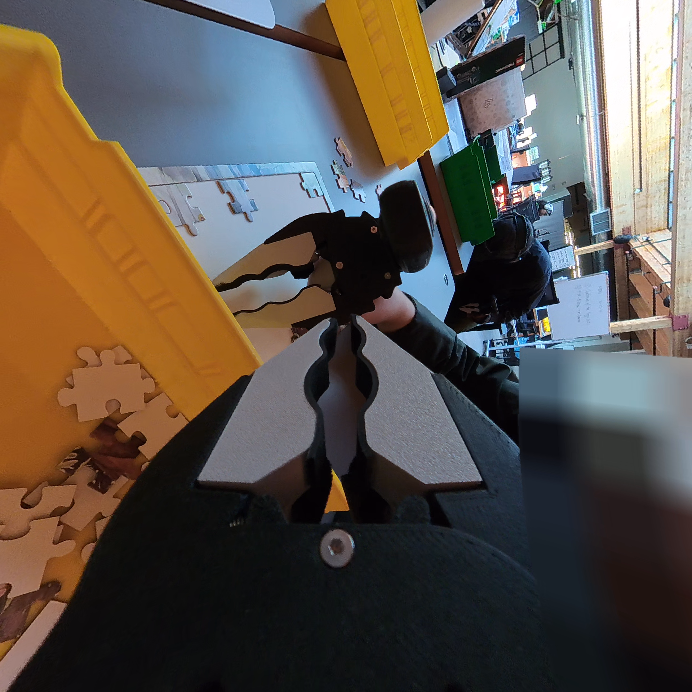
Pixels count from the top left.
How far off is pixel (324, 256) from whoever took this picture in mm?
246 millimetres
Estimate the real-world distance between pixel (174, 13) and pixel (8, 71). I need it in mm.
255 millimetres
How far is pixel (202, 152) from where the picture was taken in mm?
264 millimetres
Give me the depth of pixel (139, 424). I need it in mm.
193 millimetres
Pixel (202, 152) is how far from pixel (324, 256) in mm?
151 millimetres
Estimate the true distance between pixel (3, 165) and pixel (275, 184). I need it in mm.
233 millimetres
